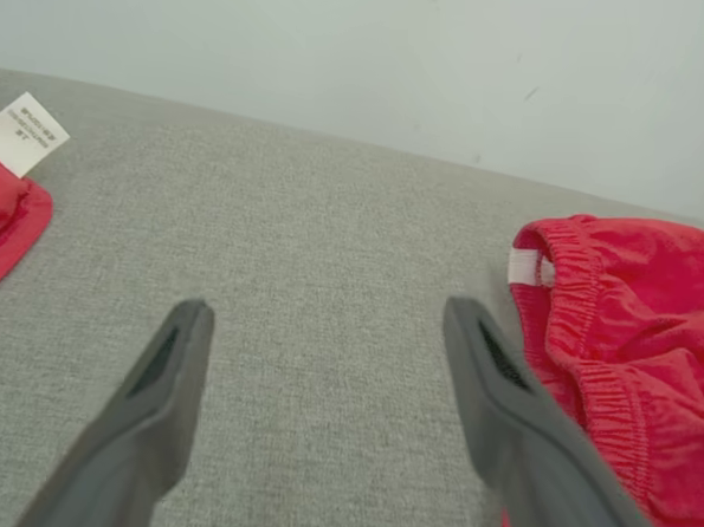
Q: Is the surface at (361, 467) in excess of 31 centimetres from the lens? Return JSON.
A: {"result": false}
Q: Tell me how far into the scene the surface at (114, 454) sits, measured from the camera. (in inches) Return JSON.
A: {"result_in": 2.8}
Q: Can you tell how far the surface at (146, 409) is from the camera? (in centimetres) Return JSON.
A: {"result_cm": 7.7}
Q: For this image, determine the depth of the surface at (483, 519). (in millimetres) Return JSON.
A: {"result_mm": 189}
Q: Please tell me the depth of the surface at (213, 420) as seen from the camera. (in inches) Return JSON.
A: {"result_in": 7.4}
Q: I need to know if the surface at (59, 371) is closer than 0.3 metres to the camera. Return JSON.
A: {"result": true}
